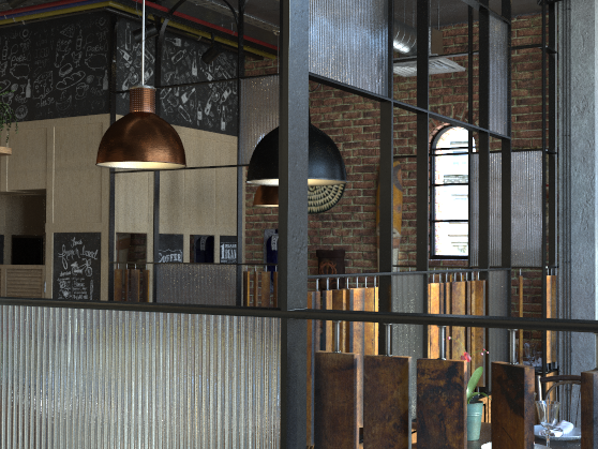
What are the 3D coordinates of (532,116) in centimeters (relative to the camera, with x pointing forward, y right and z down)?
(715, 176, -82)

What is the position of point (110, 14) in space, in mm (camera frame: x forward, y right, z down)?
(7033, -1405, -1564)

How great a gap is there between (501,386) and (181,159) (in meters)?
2.80

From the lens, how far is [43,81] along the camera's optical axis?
24.2 ft

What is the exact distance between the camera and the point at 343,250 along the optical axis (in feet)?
25.8

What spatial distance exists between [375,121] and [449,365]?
6790mm

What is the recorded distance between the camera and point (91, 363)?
4.68 ft

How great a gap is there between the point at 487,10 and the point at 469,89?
1013 millimetres

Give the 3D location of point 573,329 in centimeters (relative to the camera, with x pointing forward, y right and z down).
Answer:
(104, 30, 12)

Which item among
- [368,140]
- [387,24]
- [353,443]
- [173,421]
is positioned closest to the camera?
[353,443]

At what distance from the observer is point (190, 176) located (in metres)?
7.79

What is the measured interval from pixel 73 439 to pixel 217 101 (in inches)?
270

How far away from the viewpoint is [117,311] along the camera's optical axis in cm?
140

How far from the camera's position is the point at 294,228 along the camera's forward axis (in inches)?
49.3

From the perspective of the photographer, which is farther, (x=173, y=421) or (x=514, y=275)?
(x=514, y=275)

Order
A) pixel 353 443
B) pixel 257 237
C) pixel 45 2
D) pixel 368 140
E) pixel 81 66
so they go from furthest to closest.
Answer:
pixel 257 237 → pixel 368 140 → pixel 81 66 → pixel 45 2 → pixel 353 443

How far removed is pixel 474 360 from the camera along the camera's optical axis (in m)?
4.36

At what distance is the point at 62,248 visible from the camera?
7205mm

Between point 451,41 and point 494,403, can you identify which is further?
point 451,41

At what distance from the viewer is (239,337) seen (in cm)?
129

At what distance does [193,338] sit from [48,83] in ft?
21.0

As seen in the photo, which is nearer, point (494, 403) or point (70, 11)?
point (494, 403)

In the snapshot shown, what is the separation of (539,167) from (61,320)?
14.0 feet
